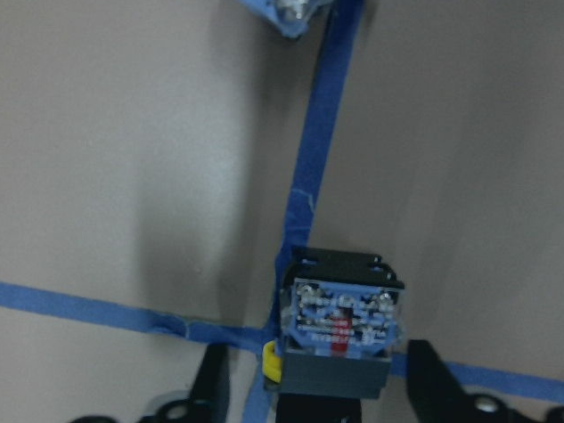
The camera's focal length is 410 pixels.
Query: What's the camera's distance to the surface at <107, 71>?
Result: 13.1 cm
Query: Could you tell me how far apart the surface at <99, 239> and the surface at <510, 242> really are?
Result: 14.6 cm
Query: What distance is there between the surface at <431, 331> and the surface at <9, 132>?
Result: 16.4 cm
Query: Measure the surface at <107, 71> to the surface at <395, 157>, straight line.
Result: 9.7 cm
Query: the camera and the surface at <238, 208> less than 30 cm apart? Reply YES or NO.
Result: YES
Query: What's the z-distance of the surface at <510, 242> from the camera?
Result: 14.8 cm
